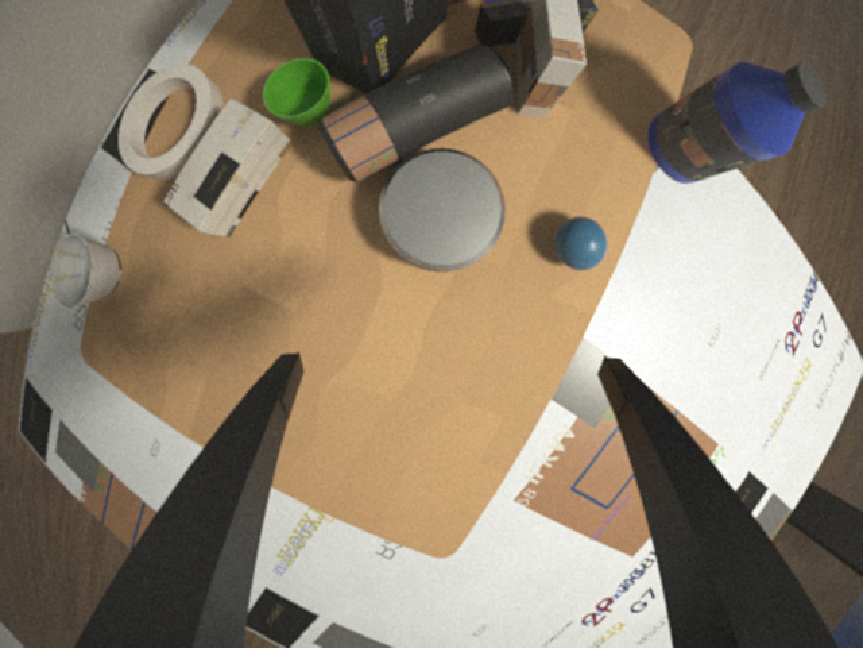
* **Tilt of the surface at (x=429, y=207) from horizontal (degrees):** 0
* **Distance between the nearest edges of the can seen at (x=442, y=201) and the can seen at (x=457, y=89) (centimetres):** 0.4
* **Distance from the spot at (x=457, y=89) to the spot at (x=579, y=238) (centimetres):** 12.8
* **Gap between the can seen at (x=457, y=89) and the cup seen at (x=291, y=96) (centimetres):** 0.9
